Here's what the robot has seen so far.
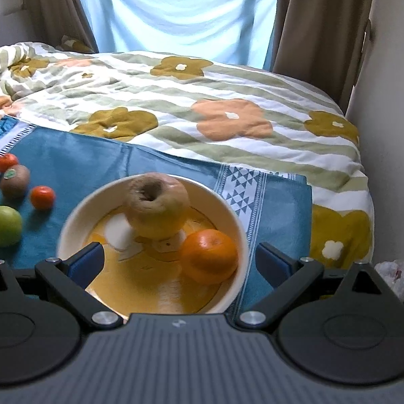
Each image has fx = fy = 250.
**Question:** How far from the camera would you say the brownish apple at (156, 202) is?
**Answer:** 25.2 centimetres.

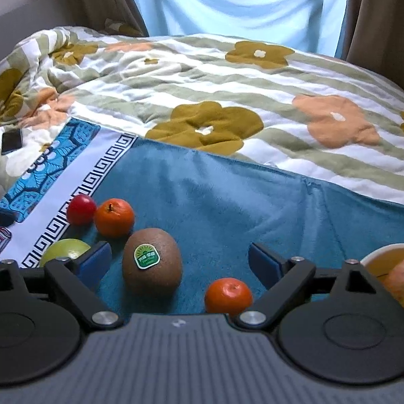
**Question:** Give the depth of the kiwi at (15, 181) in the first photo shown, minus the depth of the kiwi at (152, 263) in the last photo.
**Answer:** 13.2 centimetres.

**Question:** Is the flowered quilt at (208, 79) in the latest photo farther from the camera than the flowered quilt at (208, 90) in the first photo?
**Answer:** No.

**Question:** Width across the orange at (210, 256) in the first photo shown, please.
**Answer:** 5.9 centimetres.

